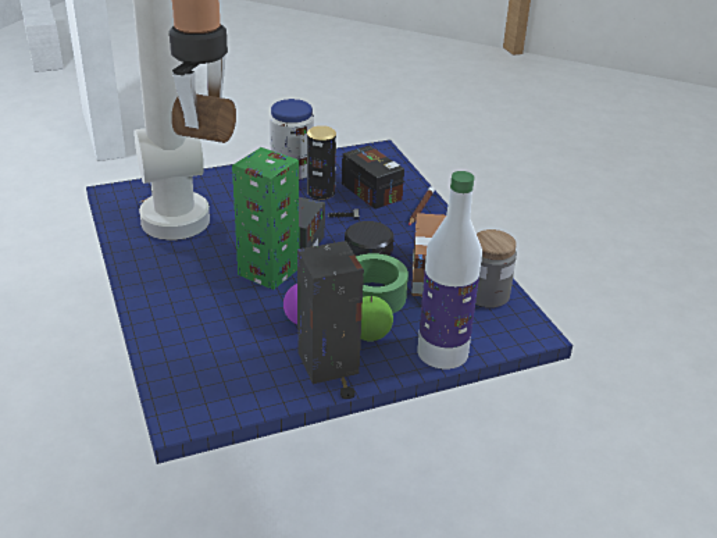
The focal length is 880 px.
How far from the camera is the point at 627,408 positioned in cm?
223.9

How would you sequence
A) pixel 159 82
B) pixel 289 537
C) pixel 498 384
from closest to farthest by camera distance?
pixel 159 82 < pixel 289 537 < pixel 498 384

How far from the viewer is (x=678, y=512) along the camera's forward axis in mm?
1978

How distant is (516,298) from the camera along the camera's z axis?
143.2 centimetres

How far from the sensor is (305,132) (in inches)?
65.24

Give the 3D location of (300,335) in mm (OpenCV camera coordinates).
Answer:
(-83, 96, 1267)

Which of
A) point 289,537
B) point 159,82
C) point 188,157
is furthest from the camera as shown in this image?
point 289,537

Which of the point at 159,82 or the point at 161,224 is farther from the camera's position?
the point at 161,224

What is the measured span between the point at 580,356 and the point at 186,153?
1356mm

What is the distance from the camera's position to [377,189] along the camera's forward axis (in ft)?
5.295

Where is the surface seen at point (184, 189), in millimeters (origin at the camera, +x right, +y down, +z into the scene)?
(-301, -137, 1510)

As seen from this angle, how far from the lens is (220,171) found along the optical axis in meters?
1.734

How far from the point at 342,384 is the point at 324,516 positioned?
78.0 cm

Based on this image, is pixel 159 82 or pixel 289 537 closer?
pixel 159 82

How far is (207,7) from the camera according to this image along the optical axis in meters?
0.989

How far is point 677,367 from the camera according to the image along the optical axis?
2.370 meters

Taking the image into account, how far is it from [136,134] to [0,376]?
3.587ft

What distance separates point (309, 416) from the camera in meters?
1.216

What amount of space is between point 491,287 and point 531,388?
0.980 metres

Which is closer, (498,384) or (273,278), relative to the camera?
(273,278)

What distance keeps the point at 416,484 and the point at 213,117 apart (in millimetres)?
1214

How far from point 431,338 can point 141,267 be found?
1.704ft

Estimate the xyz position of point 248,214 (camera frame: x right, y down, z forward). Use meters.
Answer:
(-0.173, -0.085, 1.371)
